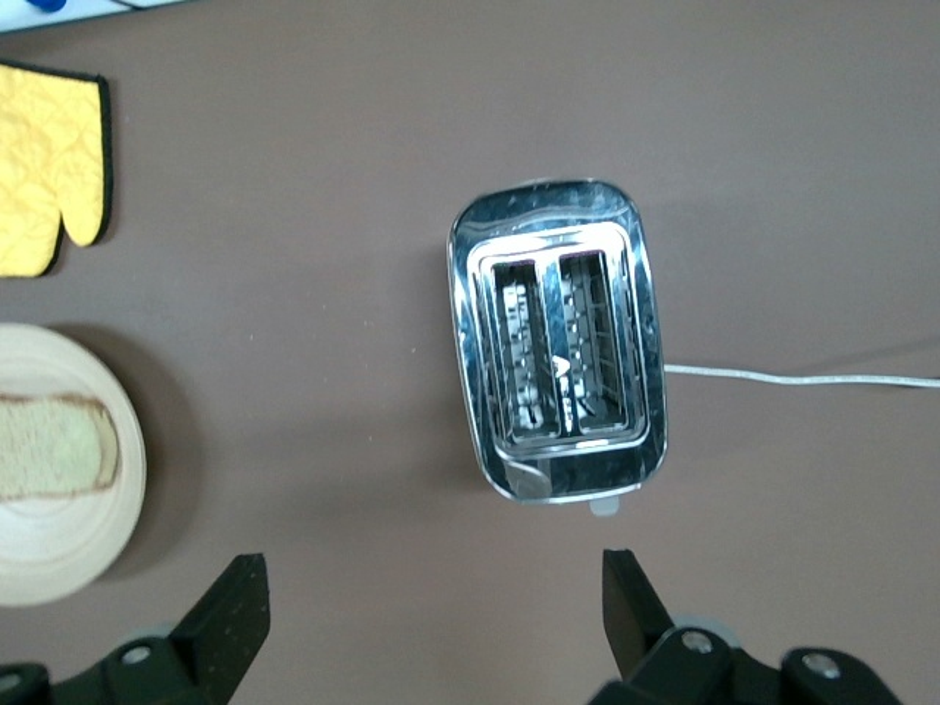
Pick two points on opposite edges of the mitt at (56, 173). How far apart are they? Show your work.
Real span ≈ 19.9 cm
Edges: (56, 72), (56, 259)
Span in pixels = 259 − 72 = 187 px
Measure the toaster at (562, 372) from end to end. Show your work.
Real span ≈ 24.8 cm
Edges: (537, 182), (579, 501)
Span in pixels = √((579 − 537)² + (501 − 182)²) = 322 px
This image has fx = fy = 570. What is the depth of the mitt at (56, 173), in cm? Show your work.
Depth = focal length × real span / span in pixels = 570 × 19.9 / 187 = 60.7 cm
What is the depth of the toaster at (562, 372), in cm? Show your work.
Depth = focal length × real span / span in pixels = 570 × 24.8 / 322 = 43.9 cm
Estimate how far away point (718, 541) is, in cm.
62.3
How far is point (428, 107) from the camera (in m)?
0.604
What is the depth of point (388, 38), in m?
0.601
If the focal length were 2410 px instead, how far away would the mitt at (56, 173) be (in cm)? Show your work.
Depth = focal length × real span / span in pixels = 2410 × 19.9 / 187 = 256.5 cm
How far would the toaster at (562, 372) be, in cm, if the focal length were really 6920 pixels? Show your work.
Depth = focal length × real span / span in pixels = 6920 × 24.8 / 322 = 533.0 cm
